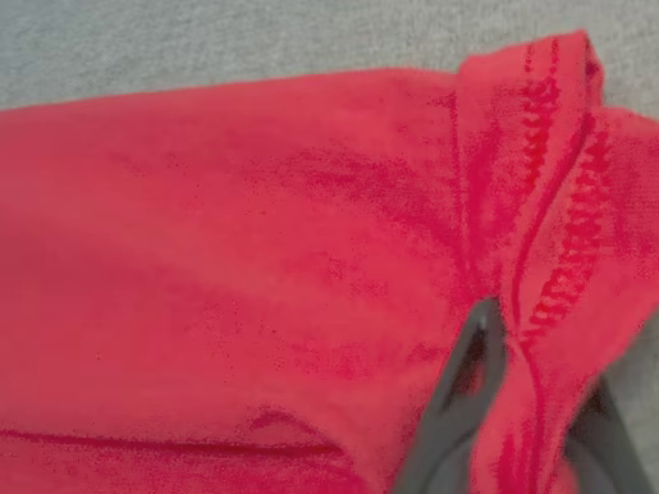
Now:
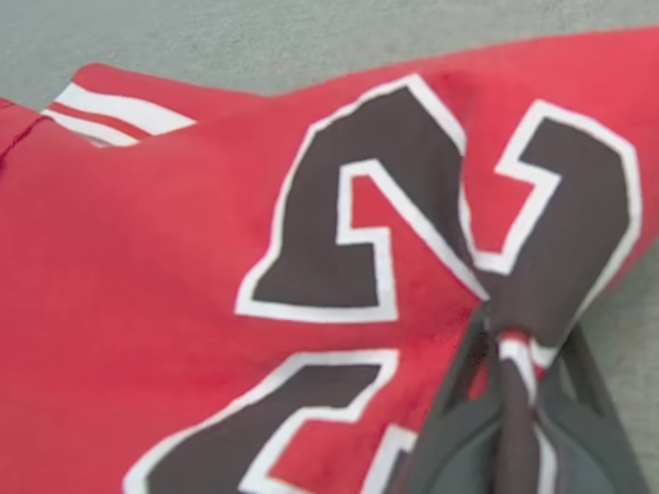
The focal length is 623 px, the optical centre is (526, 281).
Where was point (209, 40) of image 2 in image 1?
out of view
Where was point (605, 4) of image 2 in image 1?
out of view
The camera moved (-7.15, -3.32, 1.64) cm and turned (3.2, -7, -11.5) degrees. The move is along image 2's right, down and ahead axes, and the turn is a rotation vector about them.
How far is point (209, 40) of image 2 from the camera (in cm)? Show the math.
In image 1: out of view, so can't triangulate
Depth by eye ≈ 23.6 cm
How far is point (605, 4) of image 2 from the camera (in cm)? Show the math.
In image 1: out of view, so can't triangulate
Depth by eye ≈ 19.0 cm
